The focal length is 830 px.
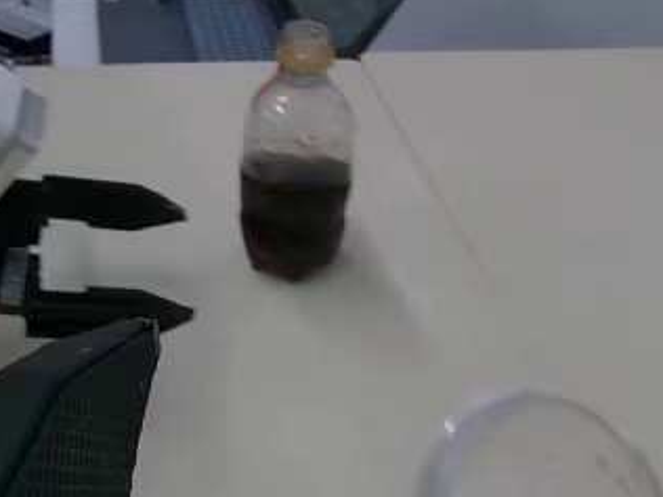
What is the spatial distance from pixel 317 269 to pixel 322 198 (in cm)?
5.8

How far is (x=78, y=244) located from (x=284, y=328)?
14.0cm

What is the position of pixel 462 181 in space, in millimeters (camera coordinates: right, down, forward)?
(96, -49, 608)

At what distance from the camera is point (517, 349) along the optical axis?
1.557 feet

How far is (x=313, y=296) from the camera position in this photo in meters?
0.495

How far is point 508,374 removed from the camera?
0.458 meters

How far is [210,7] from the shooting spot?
106.0 centimetres

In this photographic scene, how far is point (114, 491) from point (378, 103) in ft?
2.023

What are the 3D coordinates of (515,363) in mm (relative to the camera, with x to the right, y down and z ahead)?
(104, 66, 465)

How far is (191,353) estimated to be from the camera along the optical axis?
0.451m

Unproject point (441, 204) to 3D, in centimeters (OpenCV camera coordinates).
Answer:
(7.7, -3.1, 58.1)

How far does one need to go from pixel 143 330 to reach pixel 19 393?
2.6 cm

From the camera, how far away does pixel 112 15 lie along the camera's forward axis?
1.026m

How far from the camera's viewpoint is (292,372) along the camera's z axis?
1.468 ft

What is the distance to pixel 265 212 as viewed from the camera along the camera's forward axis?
18.64 inches

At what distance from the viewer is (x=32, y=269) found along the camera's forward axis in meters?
0.385

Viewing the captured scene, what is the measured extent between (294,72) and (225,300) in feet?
0.453
